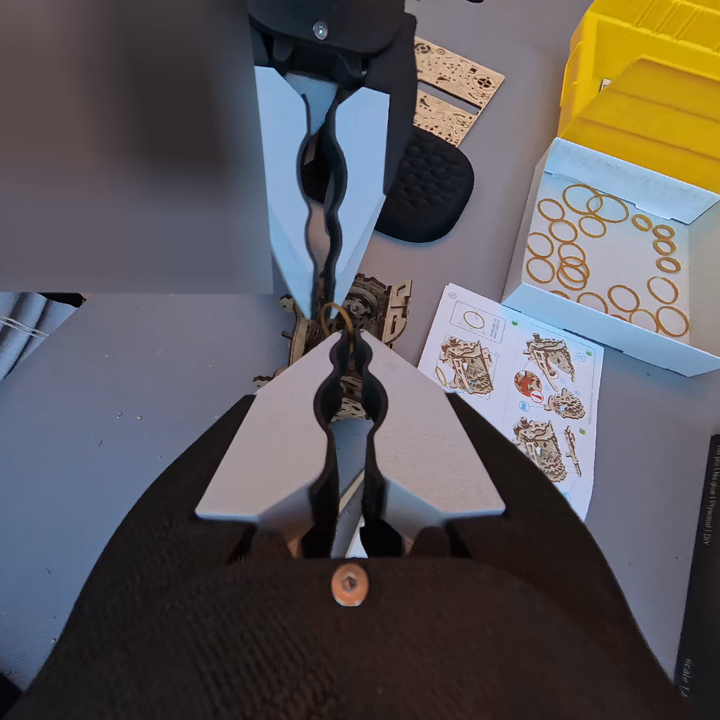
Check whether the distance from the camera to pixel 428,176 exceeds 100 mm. yep
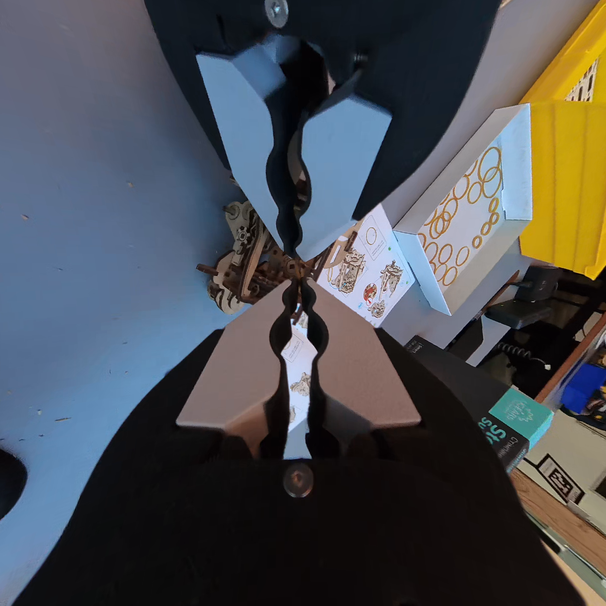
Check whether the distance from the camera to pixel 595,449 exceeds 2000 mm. yep
